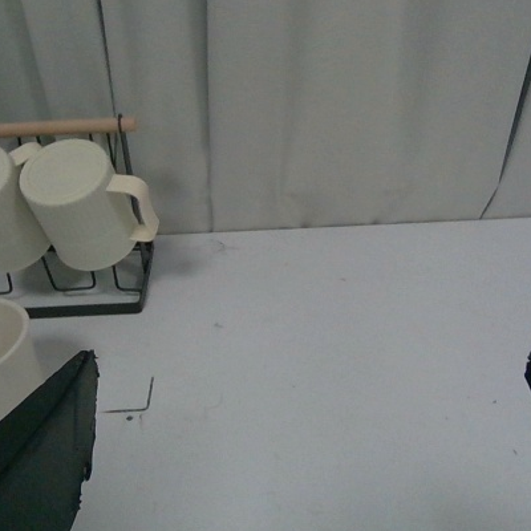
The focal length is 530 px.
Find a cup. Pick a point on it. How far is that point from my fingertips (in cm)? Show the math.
Where the fingertips would meet: pixel (290, 353), depth ≈ 10.0 cm
Cup: pixel (76, 194), depth ≈ 42.0 cm
Ahead = object depth - fingertip depth = 42.0 - 10.0 = 32.0 cm
Right of the fingertips ≈ -14.5 cm
Down from the fingertips ≈ -5.5 cm
Distance = √(ahead² + right² + down²) = √(32.0² + (-14.5)² + (-5.5)²) = 35.6 cm
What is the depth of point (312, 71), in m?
0.521
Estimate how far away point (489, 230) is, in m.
0.642
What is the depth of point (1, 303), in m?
0.397
